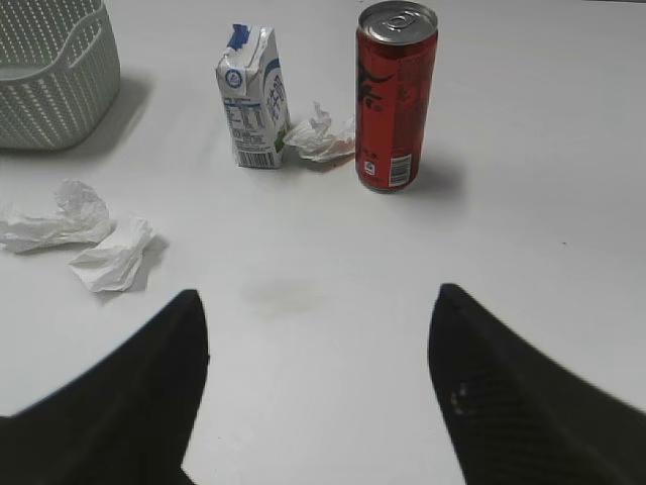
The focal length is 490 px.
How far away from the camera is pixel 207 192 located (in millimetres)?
438

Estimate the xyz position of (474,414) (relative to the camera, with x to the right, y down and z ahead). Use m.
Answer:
(0.029, 0.037, 0.096)

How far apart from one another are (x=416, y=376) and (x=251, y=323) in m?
0.119

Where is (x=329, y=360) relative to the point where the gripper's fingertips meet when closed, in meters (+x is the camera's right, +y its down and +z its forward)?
(0.004, 0.066, 0.214)

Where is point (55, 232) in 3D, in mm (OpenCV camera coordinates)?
(-214, 7, 395)

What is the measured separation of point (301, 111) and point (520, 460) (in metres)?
0.452

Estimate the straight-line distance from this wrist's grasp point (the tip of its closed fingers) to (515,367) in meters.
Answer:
0.050

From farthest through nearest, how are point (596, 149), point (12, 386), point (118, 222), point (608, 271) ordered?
point (596, 149) > point (118, 222) > point (608, 271) > point (12, 386)

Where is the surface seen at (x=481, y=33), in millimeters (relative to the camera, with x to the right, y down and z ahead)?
(179, -218, 570)

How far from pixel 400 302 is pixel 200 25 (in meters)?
0.444

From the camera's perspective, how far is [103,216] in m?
0.403

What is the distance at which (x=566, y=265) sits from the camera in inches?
14.67

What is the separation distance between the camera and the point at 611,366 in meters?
0.323

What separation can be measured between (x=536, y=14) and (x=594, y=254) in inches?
13.60

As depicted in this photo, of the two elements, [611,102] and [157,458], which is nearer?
[157,458]

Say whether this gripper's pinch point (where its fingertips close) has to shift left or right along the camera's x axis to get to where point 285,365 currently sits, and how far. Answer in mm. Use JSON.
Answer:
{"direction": "left", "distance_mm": 26}

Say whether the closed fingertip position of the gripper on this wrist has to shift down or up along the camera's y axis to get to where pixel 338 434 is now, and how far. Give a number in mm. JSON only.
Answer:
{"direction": "down", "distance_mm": 103}

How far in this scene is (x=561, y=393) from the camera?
7.7 cm

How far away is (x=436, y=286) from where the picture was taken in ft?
1.204

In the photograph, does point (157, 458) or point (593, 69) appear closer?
point (157, 458)

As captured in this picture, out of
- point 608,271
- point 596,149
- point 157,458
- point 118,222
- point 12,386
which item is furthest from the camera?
point 596,149

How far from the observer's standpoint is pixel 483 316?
0.103 meters

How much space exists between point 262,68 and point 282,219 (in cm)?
12.3

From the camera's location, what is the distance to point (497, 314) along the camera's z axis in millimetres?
350

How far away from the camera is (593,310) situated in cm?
34.8

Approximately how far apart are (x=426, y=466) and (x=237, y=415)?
119 millimetres

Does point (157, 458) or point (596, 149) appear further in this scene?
point (596, 149)
